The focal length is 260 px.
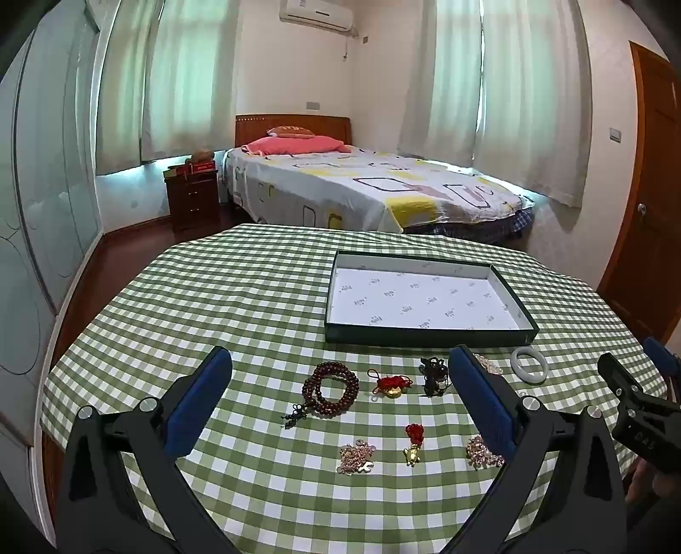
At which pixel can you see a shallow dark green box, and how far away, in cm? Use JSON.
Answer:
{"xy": [426, 333], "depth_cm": 32.1}

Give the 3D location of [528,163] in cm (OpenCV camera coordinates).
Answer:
(126.0, -75.4, 131.6)

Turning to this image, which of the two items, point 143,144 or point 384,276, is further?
point 143,144

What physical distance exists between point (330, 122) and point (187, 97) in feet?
5.247

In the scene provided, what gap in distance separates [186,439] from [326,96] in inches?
125.58

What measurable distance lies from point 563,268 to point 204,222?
2864 millimetres

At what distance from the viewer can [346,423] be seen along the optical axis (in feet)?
0.785

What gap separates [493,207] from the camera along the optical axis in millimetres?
1160

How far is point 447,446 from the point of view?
0.690ft

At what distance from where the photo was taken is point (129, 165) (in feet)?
5.067

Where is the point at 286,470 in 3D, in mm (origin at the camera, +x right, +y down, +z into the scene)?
(-50, 179, 188)

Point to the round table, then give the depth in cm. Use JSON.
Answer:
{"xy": [256, 277], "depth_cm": 46.7}

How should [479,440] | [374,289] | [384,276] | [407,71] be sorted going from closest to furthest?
[479,440], [374,289], [384,276], [407,71]

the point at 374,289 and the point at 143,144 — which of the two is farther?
the point at 143,144

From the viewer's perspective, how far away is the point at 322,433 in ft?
0.748

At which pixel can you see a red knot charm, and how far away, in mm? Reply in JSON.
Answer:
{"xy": [390, 386], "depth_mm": 273}

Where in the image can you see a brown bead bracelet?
(331, 387)

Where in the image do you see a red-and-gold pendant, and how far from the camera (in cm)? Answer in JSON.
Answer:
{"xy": [413, 445], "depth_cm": 21.2}

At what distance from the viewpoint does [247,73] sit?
1.888m

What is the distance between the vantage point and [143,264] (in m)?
1.451

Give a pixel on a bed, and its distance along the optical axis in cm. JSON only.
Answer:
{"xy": [362, 188], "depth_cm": 84.4}

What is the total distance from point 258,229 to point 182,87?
6.948ft

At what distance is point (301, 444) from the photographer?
0.705 feet
